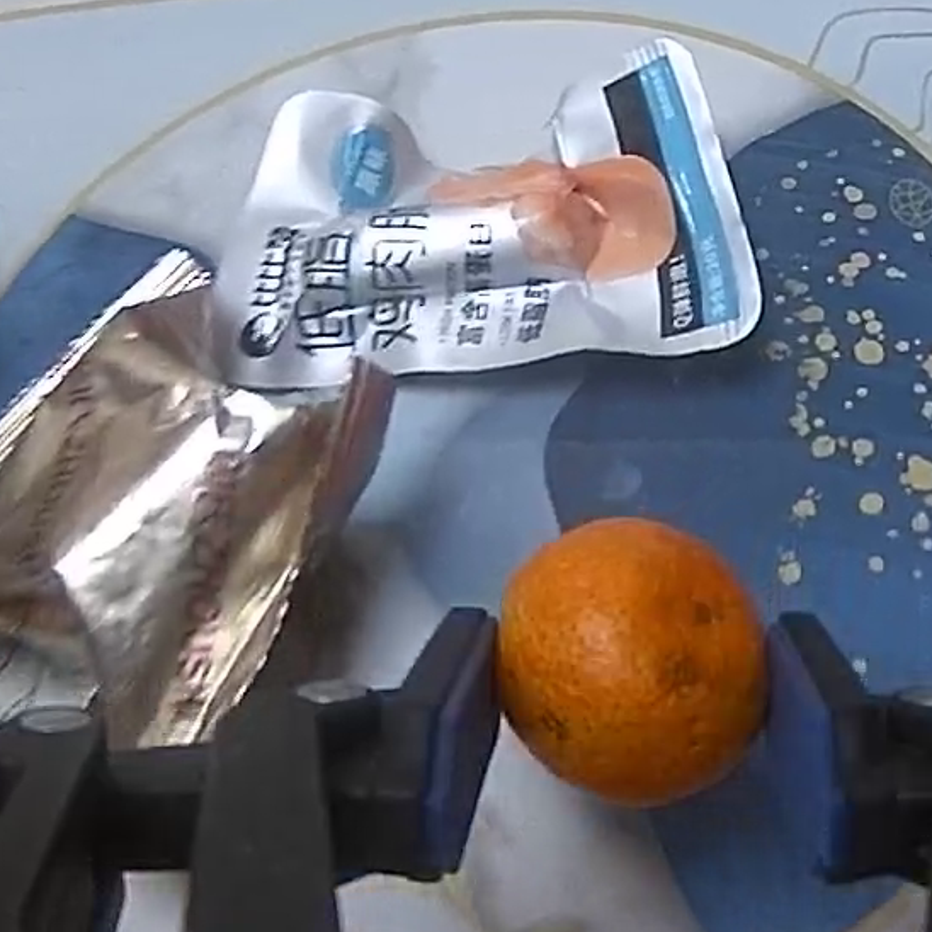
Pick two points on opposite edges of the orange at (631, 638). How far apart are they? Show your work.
Physical size: about 3.3 cm
Edge pixels: (631, 519), (631, 806)
Apparent size = 806 - 519 = 287 px
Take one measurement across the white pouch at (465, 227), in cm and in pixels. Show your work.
Physical size: about 11.1 cm
Edge pixels: (220, 264), (732, 187)
Apparent size = sqrt((732 - 220)^2 + (264 - 187)^2) = 518 px
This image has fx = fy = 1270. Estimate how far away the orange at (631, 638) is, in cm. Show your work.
Depth = focal length * physical size / apparent size = 1270 * 3.3 / 287 = 14.6 cm
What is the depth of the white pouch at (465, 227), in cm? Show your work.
Depth = focal length * physical size / apparent size = 1270 * 11.1 / 518 = 27.2 cm
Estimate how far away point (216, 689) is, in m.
0.189
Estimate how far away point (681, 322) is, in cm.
24.6
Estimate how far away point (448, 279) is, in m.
0.256
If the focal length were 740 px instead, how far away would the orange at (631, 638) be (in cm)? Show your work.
Depth = focal length * physical size / apparent size = 740 * 3.3 / 287 = 8.5 cm
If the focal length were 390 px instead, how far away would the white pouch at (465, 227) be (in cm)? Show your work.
Depth = focal length * physical size / apparent size = 390 * 11.1 / 518 = 8.4 cm
